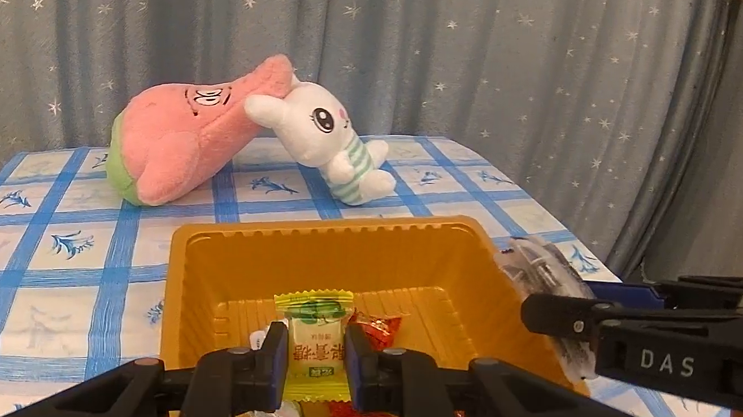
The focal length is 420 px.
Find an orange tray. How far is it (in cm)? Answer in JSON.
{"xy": [434, 271], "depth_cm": 38.8}
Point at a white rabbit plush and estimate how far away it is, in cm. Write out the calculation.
Position in the image: (312, 123)
Endpoints: (284, 99), (388, 195)
Size in the image = √((388 - 284)² + (195 - 99)²) = 142 px
True size ≈ 15.9 cm
Distance from the camera = focal length × true size / size in the image = 420 × 15.9 / 142 = 47.0 cm
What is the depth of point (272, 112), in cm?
42.7
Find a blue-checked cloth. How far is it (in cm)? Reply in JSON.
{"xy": [42, 292], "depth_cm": 33.5}
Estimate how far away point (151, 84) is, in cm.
64.9
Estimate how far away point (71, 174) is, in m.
0.53
